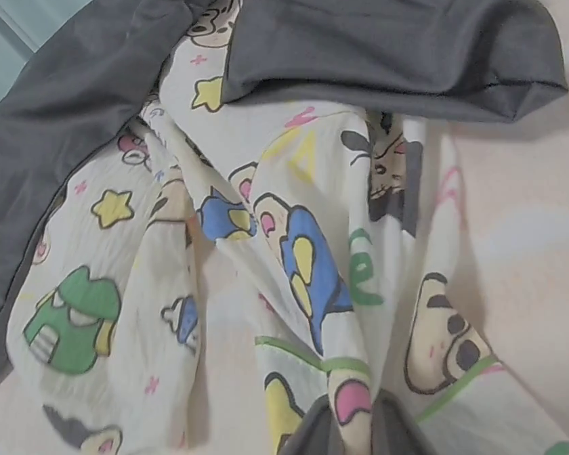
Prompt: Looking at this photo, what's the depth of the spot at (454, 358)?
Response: 3.1 inches

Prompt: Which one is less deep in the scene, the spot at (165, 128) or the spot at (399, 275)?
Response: the spot at (399, 275)

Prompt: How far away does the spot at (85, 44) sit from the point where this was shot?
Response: 8.5 inches

